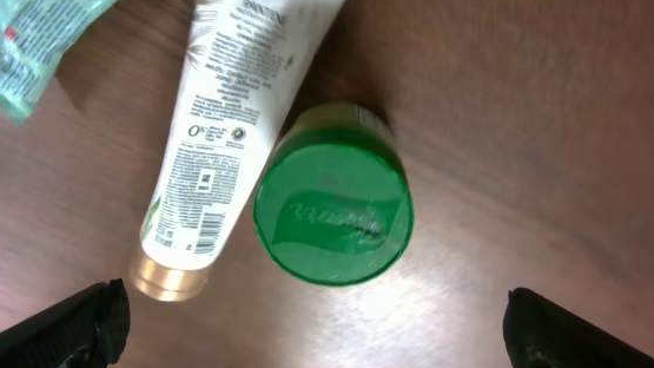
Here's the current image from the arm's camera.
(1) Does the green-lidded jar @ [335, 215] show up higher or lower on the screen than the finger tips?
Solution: higher
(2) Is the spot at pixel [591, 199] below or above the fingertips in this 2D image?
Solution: above
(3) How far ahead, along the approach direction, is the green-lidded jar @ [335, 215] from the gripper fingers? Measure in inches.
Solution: roughly 2.4 in
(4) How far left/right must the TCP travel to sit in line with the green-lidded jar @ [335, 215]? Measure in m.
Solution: right: 0.011 m
